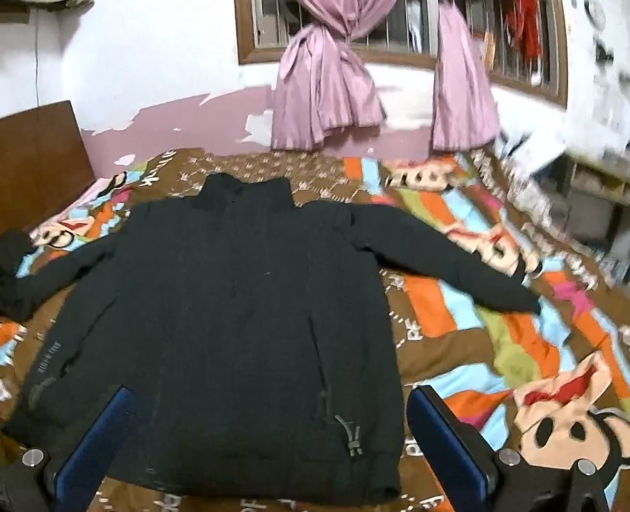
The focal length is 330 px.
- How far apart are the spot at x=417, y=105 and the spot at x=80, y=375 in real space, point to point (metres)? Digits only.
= 1.6
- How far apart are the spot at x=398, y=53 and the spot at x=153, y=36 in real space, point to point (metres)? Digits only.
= 1.1
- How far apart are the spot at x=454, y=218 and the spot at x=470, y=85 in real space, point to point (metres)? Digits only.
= 0.8
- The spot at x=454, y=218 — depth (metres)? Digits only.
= 1.0
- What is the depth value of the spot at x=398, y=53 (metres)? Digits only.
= 1.3
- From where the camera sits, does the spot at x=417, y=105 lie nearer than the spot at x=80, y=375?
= No.
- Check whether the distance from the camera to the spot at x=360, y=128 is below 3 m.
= Yes.
